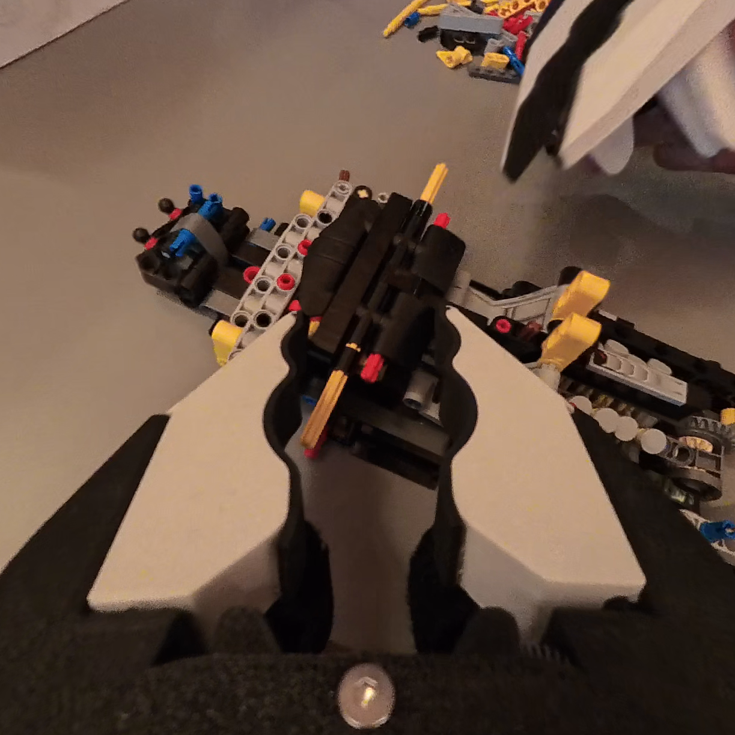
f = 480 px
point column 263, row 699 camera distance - 2 in
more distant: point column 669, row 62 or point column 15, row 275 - point column 15, row 275
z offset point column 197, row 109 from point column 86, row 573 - 7 in
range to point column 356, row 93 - 10 in
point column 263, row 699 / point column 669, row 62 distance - 7 in
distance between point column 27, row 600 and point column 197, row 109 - 9 in
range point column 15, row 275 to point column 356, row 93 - 7 in
